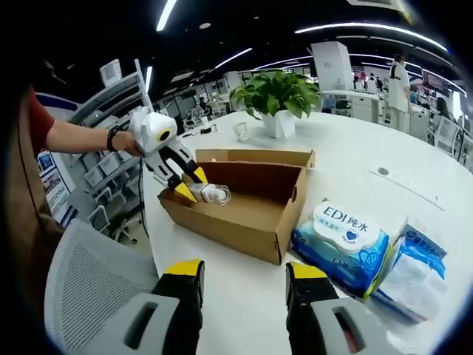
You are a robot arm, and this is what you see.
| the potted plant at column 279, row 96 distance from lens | 51.6 centimetres |
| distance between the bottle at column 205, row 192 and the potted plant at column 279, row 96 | 49.4 centimetres |
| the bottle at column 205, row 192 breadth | 3.1 centimetres |
